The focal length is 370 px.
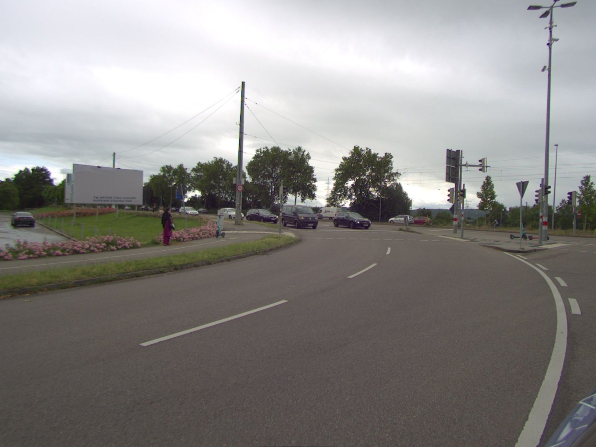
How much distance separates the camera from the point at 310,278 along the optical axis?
9.15 metres

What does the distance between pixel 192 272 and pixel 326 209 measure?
2412 inches

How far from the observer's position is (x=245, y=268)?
10.9m

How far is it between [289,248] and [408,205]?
57.1m

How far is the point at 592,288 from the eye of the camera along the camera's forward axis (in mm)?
8000

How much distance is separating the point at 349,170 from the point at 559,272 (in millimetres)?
61033

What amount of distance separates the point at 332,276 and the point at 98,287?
213 inches

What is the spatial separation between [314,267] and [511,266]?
6.28m

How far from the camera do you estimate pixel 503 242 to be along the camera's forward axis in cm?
2043

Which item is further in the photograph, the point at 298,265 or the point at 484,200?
the point at 484,200

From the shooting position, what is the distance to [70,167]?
45.3 meters

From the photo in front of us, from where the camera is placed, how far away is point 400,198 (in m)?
69.3

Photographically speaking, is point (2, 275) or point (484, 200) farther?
point (484, 200)

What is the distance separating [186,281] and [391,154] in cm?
6814

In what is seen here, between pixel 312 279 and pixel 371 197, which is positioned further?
pixel 371 197

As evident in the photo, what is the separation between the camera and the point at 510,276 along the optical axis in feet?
31.8

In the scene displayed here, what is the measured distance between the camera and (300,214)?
31253 mm

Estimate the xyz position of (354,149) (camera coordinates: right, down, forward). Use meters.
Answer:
(11.05, -14.15, 72.97)

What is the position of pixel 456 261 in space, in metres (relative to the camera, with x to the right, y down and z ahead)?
(5.31, 1.22, 12.50)

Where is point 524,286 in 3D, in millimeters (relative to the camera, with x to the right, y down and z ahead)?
(5080, 1356, 8375)

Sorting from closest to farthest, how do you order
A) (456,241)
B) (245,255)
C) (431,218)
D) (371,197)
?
1. (245,255)
2. (456,241)
3. (431,218)
4. (371,197)

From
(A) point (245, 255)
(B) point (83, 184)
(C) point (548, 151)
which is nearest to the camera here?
(A) point (245, 255)

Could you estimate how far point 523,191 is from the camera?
1703cm
